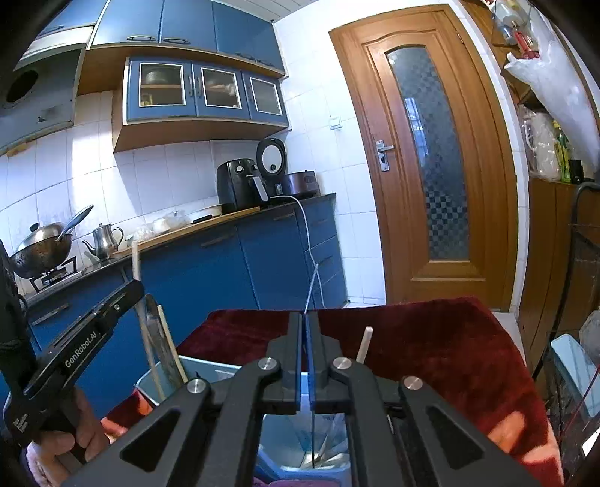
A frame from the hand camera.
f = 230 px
Find the distance between the surface at x=480, y=329 and the camera. Answer in inches. Number only.
Answer:
9.9
What depth does the camera see the fork located at x=310, y=289 at, in inches? Number only.
Answer:
50.3
Please estimate how far the surface at x=480, y=329 lies from the dark red cloth located at x=431, y=337. Answer in inches. Number only.
Answer:
3.3
How far off is the surface at x=482, y=341 from whoever took this picture, in inches? Number only.
Answer:
9.1
At what distance from the camera does the dark red cloth located at x=431, y=337 appear, in inches? Number only.
Answer:
11.2
camera to the surface at x=421, y=79 longer than camera to the surface at x=275, y=104?
Answer:
Nope.
Is the gap between the camera and the surface at x=235, y=241 smaller than 10 inches?
Answer:
Nope.
Camera-to-surface at x=396, y=103 range, in inches? Number only.
Answer:
38.5
